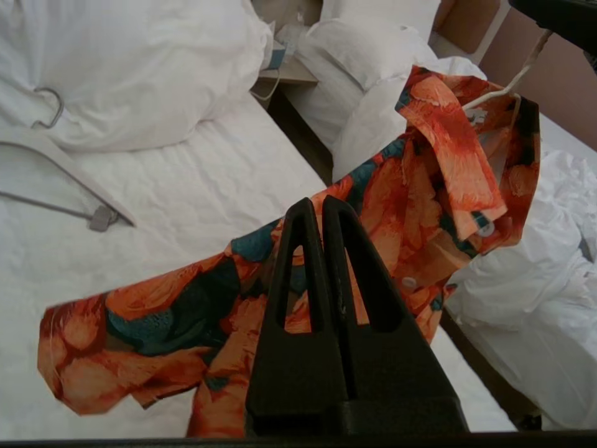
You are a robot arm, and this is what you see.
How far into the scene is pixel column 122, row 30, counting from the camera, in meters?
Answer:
The camera is 0.787 m from pixel column 122, row 30.
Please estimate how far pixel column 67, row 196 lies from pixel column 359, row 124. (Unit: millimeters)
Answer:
About 1016 mm apart.
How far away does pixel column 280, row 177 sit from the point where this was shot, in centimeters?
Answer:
It's 100.7 cm away.
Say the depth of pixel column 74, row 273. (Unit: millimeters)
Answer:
624 mm or so.
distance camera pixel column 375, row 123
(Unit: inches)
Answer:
Roughly 55.6 in.
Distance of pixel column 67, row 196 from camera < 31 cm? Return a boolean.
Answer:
False
